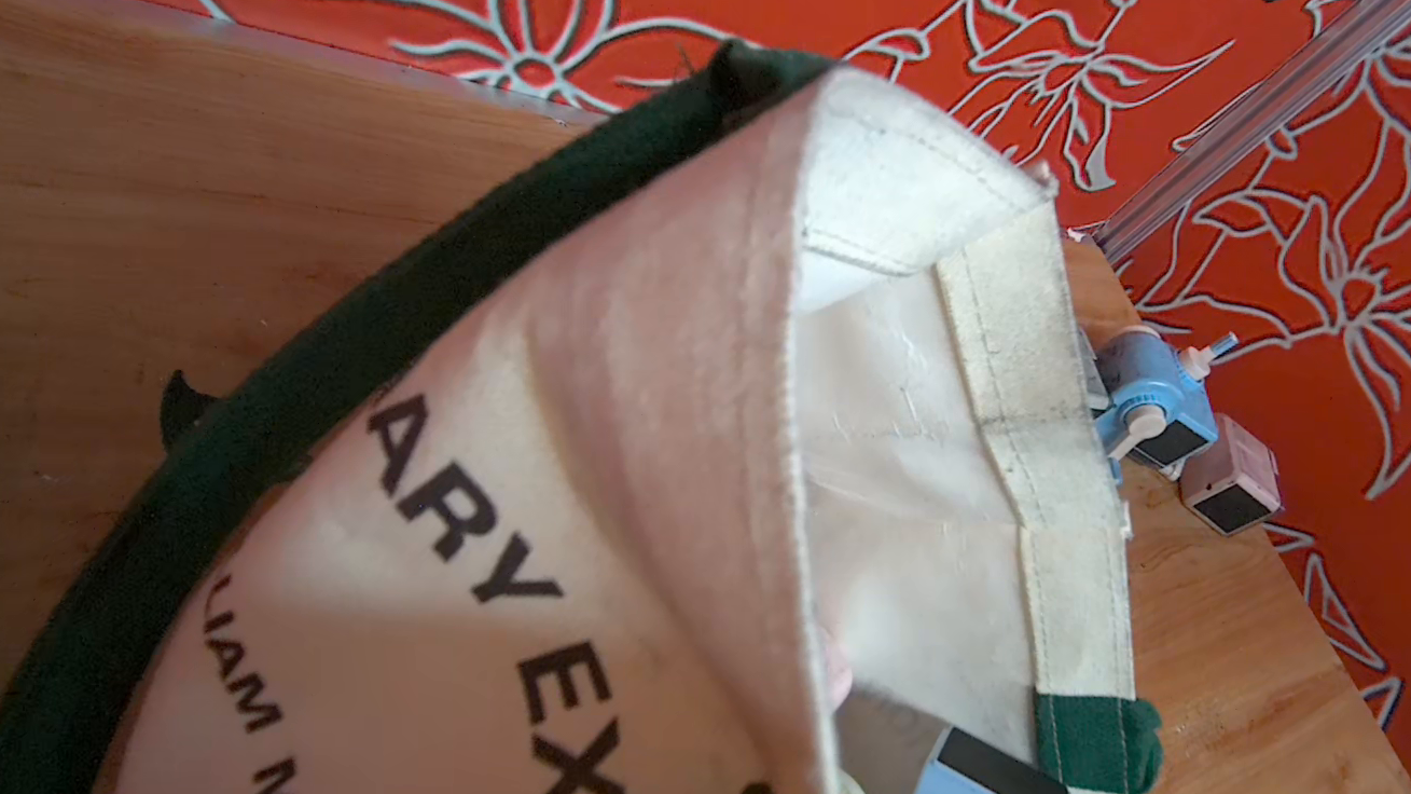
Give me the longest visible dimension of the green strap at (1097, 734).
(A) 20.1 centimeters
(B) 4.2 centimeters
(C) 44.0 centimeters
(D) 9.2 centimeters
B

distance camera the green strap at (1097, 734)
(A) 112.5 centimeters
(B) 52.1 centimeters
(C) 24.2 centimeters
C

